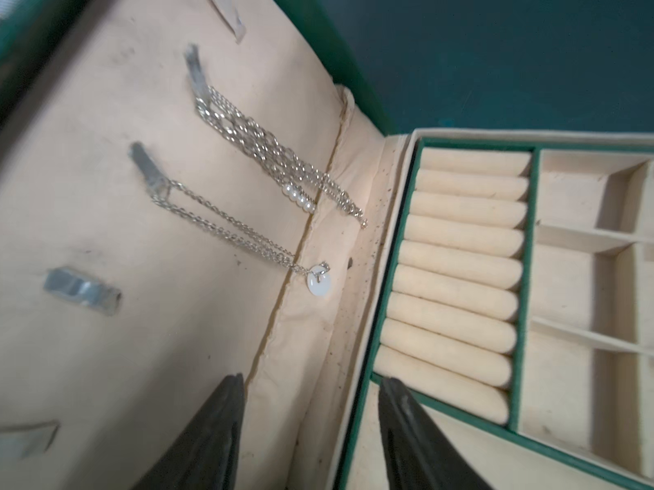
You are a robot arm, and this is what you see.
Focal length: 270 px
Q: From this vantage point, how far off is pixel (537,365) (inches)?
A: 5.4 in
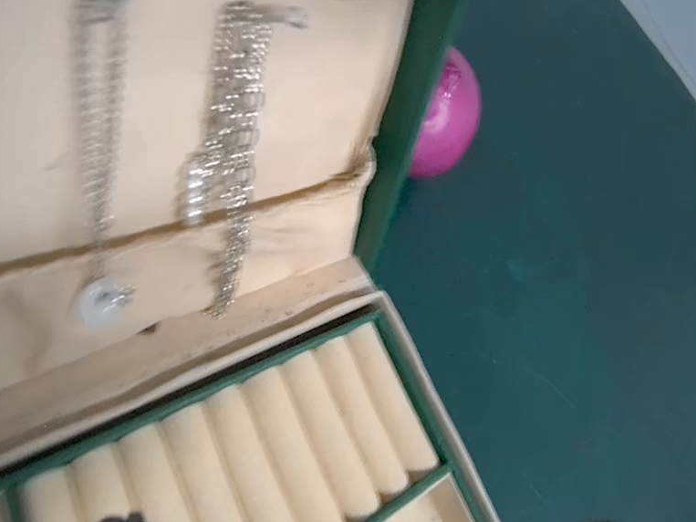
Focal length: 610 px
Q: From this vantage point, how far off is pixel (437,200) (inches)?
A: 15.2 in
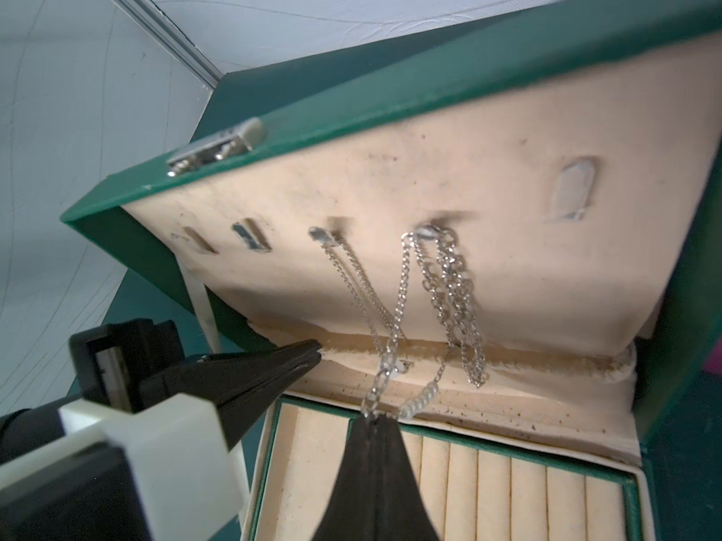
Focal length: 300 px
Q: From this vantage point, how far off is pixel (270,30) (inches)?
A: 19.0 in
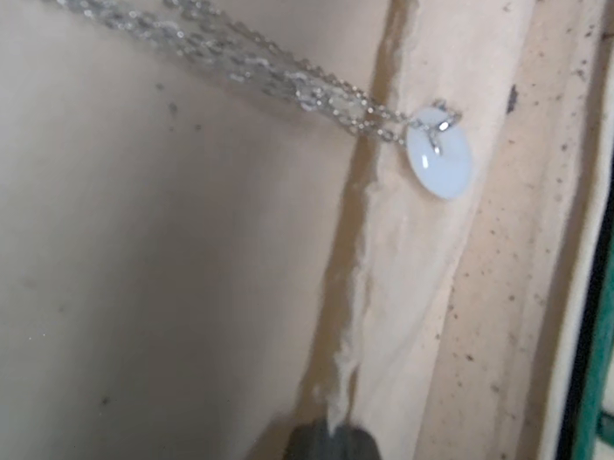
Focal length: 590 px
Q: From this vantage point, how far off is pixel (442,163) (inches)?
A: 3.7 in
